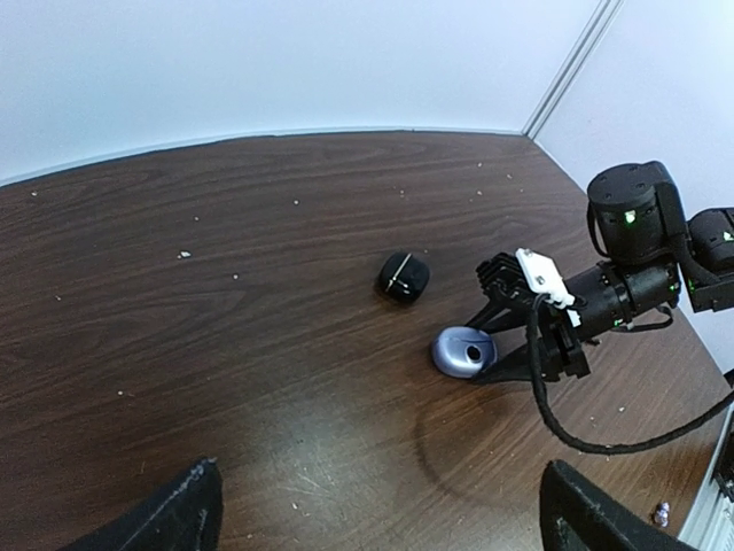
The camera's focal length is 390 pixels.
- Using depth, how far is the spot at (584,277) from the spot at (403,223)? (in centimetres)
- Approximately 22 cm
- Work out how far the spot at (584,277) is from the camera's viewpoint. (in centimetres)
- Approximately 30 cm
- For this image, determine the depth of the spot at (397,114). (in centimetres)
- Approximately 60 cm
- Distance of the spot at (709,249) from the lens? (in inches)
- Approximately 9 in
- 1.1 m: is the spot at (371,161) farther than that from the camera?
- No
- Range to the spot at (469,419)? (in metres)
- Approximately 0.32 m
